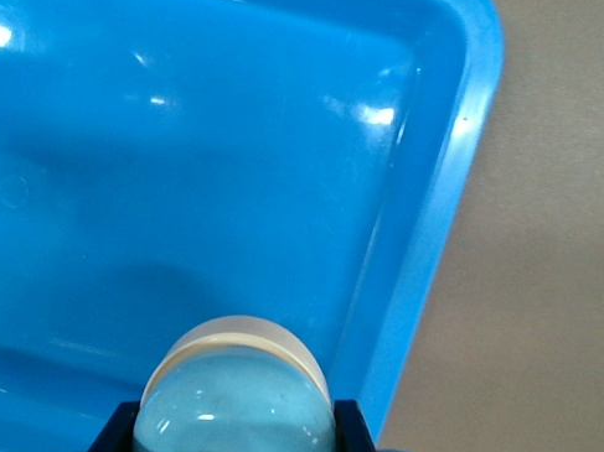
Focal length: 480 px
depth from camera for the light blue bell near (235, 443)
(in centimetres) 11.6 centimetres
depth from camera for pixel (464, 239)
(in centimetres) 22.8 centimetres
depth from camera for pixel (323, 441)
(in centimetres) 12.5 centimetres
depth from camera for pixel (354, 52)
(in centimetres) 21.2 centimetres
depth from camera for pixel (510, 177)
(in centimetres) 22.3 centimetres
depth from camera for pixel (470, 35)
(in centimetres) 18.4 centimetres
